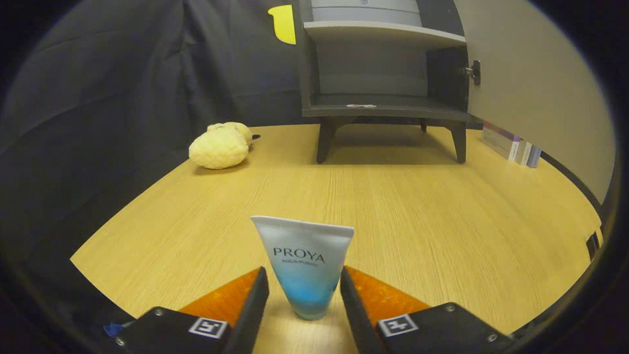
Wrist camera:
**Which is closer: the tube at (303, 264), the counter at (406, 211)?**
the tube

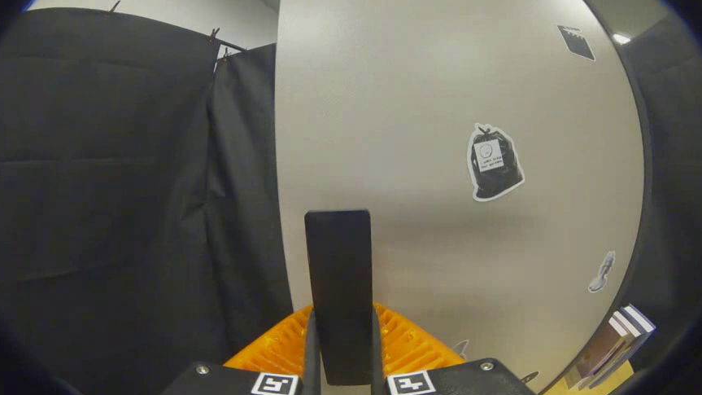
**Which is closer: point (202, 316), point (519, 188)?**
point (519, 188)

